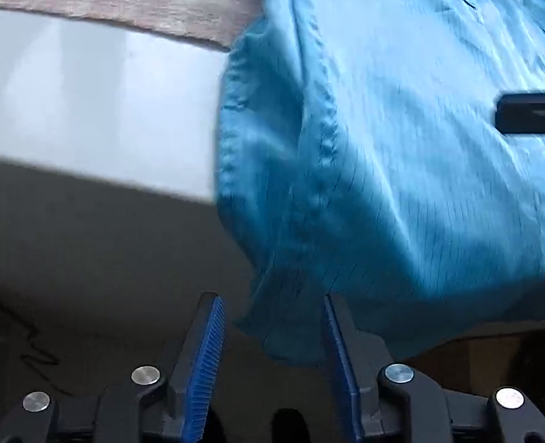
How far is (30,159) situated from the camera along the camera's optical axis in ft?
0.359

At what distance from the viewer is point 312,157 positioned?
0.435 ft

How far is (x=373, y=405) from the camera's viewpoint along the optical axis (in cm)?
6.9

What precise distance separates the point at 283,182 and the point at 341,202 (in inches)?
0.90

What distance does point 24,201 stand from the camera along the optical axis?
13.3 cm

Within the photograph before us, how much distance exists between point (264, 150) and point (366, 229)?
0.050 meters

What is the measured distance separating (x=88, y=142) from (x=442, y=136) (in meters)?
0.176

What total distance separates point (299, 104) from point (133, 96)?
0.212 feet

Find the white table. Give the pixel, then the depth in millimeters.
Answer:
[36, 108], 115 millimeters

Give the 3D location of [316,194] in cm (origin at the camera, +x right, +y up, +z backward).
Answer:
(1.6, 1.0, -13.4)

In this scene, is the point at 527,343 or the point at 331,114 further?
the point at 527,343

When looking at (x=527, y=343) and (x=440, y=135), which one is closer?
(x=440, y=135)

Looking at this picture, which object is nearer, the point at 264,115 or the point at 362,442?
the point at 362,442

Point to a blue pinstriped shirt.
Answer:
(400, 96)

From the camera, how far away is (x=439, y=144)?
18.7cm

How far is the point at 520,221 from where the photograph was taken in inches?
7.53

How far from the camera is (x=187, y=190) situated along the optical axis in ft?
0.428

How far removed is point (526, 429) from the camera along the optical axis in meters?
0.053

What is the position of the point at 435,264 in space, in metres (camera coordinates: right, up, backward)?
(0.075, -0.020, -0.161)
